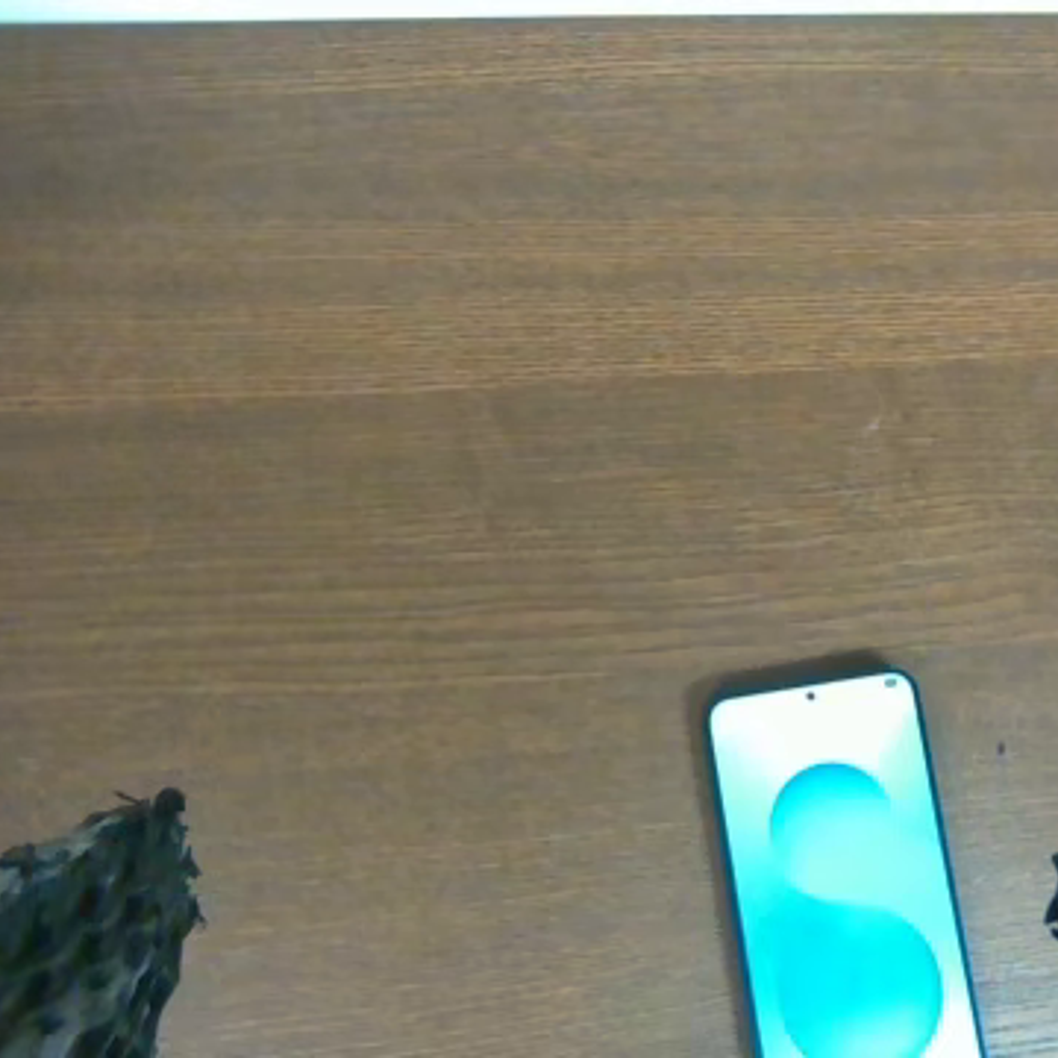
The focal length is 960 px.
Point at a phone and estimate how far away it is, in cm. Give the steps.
Location: (841, 886)
Edges: (733, 894), (945, 860)
Apparent size = sqrt((945 - 733)**2 + (894 - 860)**2) = 215 px
True size ~ 7.3 cm
Distance = focal length * true size / apparent size = 960 * 7.3 / 215 = 32.6 cm
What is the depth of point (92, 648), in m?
0.319
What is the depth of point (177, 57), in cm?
35.5
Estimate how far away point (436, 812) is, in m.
0.321
